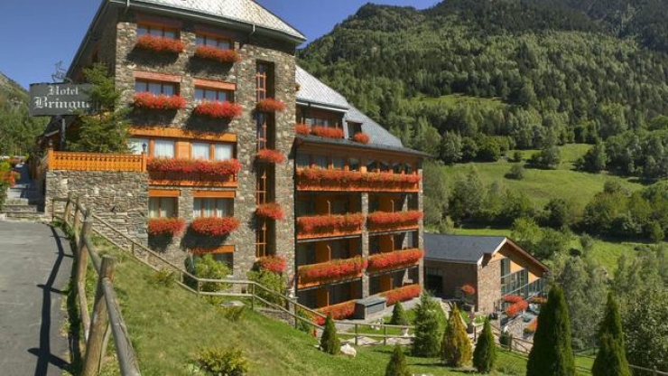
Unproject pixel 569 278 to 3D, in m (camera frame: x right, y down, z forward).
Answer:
(23.10, 8.91, 46.44)

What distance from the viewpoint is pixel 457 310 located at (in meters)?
20.9

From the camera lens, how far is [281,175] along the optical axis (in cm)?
2872

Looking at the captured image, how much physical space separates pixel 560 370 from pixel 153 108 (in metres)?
21.4

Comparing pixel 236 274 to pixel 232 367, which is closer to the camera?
pixel 232 367

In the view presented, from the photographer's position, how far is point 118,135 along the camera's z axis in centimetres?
2188

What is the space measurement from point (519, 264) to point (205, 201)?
33.5 m

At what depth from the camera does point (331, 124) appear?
1384 inches

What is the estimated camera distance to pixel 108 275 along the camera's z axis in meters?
6.64

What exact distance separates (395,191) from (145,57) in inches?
803

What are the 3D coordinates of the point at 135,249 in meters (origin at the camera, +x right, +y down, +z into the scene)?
(-8.24, 2.57, 19.66)

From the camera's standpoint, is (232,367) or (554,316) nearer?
(232,367)

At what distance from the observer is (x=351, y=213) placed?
3328 cm

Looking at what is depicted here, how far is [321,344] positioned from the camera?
17281mm

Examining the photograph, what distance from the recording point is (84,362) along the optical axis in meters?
6.78

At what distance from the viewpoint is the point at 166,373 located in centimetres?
887

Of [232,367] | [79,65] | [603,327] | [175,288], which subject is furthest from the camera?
[79,65]

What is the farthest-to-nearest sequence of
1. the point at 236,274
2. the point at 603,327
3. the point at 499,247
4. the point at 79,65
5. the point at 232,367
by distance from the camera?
1. the point at 499,247
2. the point at 79,65
3. the point at 236,274
4. the point at 603,327
5. the point at 232,367

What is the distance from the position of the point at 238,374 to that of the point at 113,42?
787 inches

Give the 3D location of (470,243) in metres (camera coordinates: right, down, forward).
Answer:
(12.57, 5.10, 43.44)

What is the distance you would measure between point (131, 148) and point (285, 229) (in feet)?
33.4

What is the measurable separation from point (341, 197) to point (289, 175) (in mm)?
6693

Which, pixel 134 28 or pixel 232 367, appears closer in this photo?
pixel 232 367
